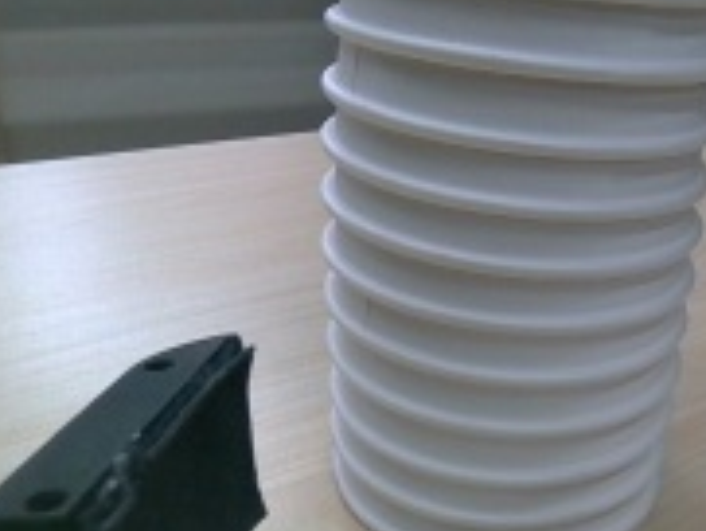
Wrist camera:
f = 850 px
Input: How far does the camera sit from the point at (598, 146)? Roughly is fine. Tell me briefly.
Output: Depth: 6 inches.
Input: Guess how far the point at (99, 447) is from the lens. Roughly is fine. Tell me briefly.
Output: 3 inches from the camera.
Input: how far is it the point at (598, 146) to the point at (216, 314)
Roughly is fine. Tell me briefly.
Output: ~8 inches
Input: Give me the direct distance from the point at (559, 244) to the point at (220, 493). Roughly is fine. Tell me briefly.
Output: I get 3 inches.
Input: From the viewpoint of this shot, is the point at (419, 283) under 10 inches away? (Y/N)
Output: Y
